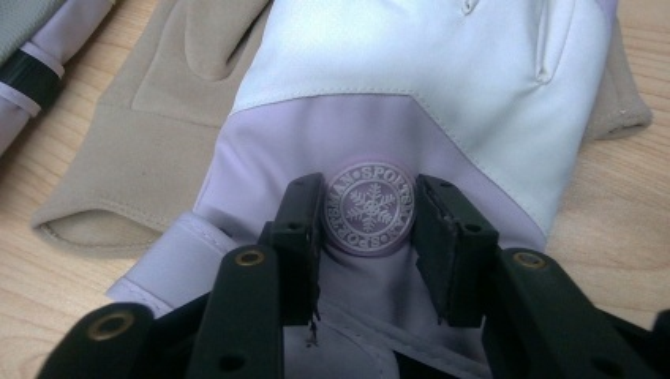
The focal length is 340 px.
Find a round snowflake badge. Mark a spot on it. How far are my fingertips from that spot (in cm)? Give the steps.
Where the fingertips would meet: pixel (361, 209), depth: about 11.2 cm
Round snowflake badge: pixel (368, 207), depth: about 9.1 cm
Forward = object depth - fingertip depth = 9.1 - 11.2 = -2.1 cm
Right of the fingertips: about 0.0 cm
Down from the fingertips: about -0.2 cm
Straight-line distance = sqrt(forward^2 + right^2 + down^2) = sqrt((-2.1)^2 + 0.0^2 + (-0.2)^2) = 2.1 cm
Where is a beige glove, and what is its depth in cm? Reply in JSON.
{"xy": [157, 101], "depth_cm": 14.8}
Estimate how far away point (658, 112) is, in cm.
12.6
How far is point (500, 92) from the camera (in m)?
0.108
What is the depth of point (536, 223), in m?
0.093
